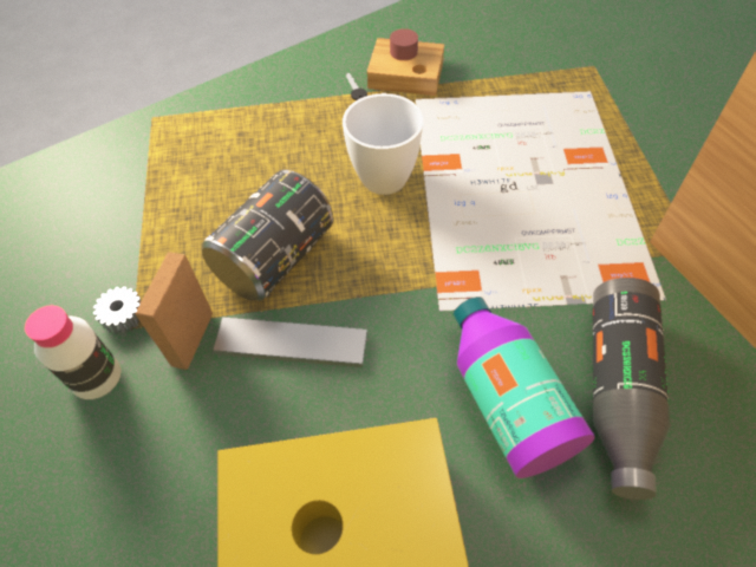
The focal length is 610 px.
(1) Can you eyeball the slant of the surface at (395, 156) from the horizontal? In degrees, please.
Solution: 87
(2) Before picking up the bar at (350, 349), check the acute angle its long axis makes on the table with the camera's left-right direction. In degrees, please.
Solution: 6
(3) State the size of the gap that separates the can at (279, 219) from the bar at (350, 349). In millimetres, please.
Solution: 18
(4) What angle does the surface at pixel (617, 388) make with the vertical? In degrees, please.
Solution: 53
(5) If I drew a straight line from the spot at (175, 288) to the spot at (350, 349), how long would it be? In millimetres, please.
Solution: 155
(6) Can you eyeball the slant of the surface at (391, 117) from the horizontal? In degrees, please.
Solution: 84
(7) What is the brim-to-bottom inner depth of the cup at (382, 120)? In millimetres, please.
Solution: 77
